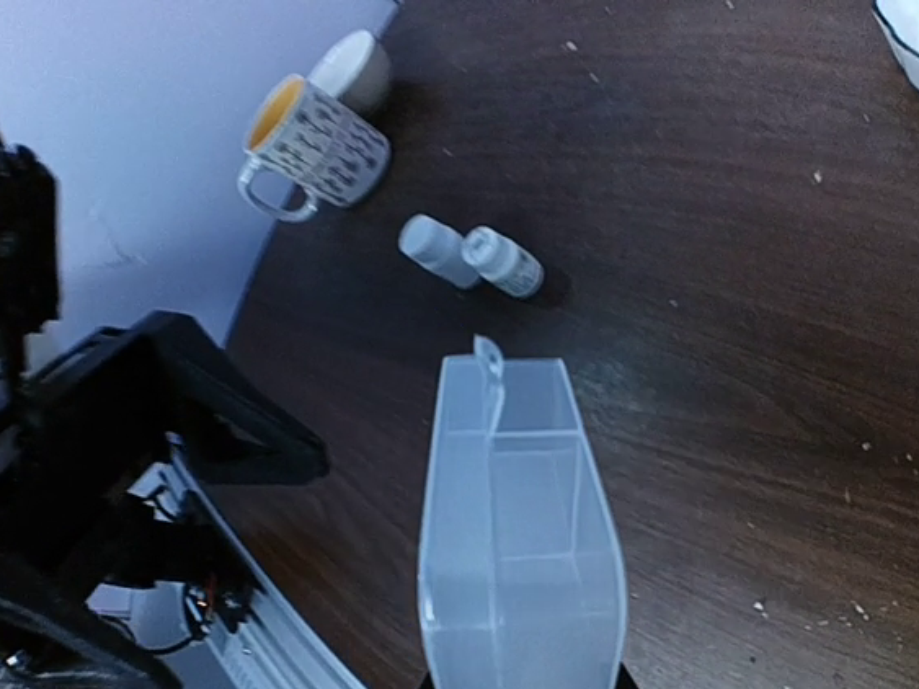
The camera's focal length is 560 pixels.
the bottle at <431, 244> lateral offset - Left 0.060 metres.
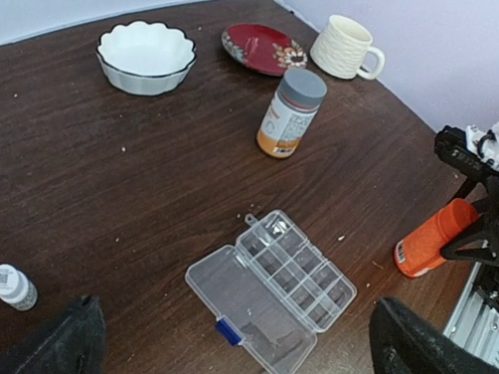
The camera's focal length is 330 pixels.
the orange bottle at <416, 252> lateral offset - Right 0.205 metres.
